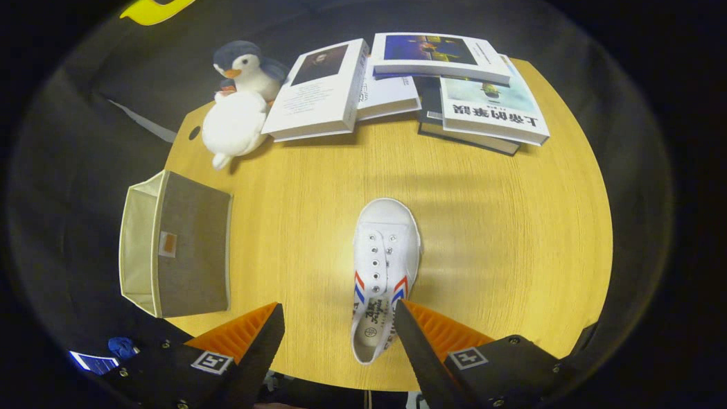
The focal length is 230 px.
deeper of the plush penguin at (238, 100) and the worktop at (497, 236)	plush penguin
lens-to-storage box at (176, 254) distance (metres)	0.261
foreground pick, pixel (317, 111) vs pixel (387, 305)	pixel (387, 305)
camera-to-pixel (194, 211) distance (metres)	0.316
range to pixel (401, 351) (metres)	0.268
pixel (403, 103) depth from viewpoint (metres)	0.327
